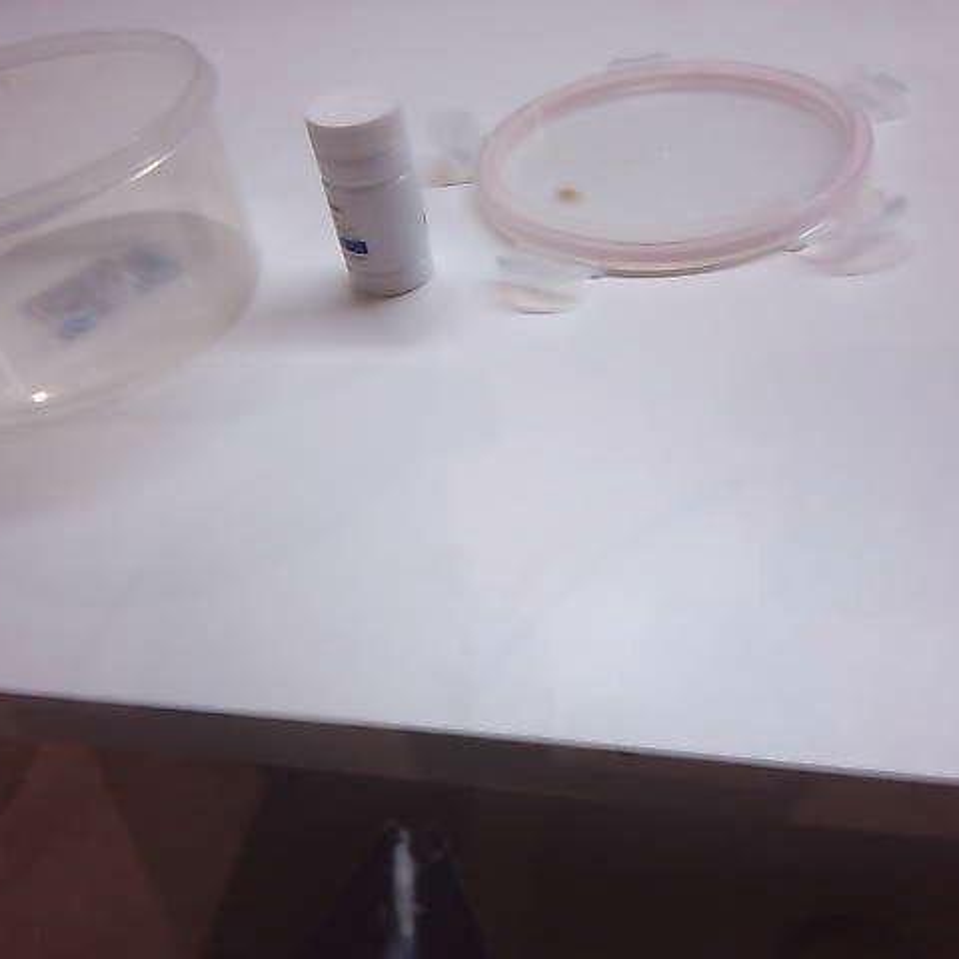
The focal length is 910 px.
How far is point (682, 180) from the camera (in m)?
0.356
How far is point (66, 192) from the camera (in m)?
0.257
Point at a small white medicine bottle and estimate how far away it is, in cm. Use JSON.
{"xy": [374, 194], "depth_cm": 30.3}
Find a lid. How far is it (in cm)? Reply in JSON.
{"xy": [674, 164], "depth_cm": 36.6}
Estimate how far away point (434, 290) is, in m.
0.327
